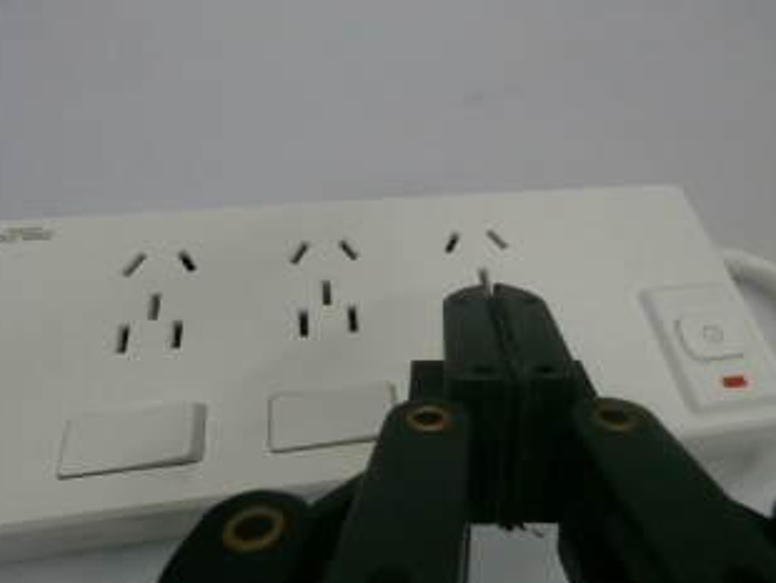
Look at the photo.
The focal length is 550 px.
- real length of the switch at pixel (133, 439) (cm): 3
- distance from camera to the power strip (cm): 13
- camera range to the power button at pixel (712, 331) (cm): 15
- the switch at pixel (133, 439) depth estimate (cm): 12
